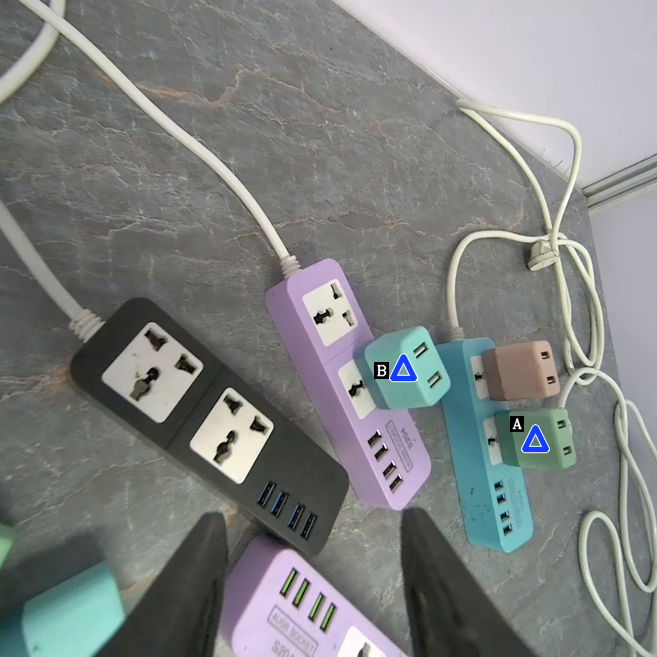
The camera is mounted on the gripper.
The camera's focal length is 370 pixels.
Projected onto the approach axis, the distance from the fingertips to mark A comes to 6.0 in.
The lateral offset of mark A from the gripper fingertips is 7.0 in to the right.
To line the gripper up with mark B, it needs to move 2.2 in to the right.
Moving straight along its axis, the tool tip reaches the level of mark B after 4.5 in.
